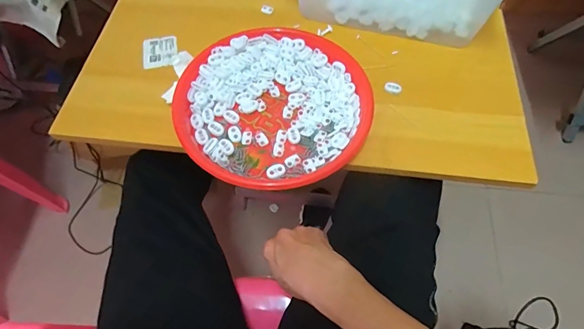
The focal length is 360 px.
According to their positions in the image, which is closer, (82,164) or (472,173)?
(472,173)

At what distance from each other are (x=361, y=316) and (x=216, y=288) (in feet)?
0.874

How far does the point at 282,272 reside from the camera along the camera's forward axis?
0.384m

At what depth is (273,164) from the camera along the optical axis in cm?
42.8

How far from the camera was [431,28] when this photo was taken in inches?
20.58

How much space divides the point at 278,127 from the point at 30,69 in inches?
38.02

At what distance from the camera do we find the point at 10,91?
3.402ft

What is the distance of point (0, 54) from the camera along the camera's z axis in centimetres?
94.0

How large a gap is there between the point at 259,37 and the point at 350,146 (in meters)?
0.200

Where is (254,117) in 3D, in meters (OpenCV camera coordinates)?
(-0.047, -0.059, 0.456)

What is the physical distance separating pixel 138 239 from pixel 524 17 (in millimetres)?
1319

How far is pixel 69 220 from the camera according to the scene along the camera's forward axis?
905 millimetres

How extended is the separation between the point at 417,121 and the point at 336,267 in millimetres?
228

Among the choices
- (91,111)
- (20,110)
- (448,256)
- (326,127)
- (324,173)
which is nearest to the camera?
(324,173)

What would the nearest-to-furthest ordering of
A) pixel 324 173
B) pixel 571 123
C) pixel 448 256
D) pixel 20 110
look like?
pixel 324 173 → pixel 448 256 → pixel 571 123 → pixel 20 110

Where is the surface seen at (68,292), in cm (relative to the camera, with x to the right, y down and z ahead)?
(-53.0, 30.3, 85.6)

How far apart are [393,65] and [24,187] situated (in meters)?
0.833

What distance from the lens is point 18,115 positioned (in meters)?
1.103

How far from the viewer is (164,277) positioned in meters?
0.512

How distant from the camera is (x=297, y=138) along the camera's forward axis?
17.37 inches

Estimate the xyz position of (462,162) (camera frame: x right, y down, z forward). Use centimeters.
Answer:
(20.5, -0.3, 44.1)

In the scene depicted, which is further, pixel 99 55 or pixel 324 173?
pixel 99 55

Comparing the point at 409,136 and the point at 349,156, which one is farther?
the point at 409,136
